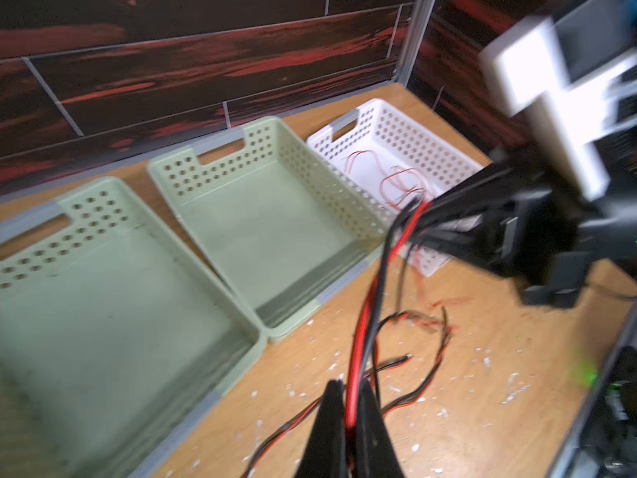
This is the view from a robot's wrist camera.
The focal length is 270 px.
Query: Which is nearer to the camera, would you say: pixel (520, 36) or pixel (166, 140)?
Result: Pixel (520, 36).
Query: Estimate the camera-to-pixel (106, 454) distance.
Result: 29.2 centimeters.
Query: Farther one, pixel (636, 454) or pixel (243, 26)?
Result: Pixel (243, 26).
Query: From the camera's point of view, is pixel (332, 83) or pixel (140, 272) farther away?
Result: Pixel (332, 83).
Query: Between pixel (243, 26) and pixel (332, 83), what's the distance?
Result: 25.3 centimeters.
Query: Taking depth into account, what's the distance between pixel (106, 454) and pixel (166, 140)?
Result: 45.2 centimeters.
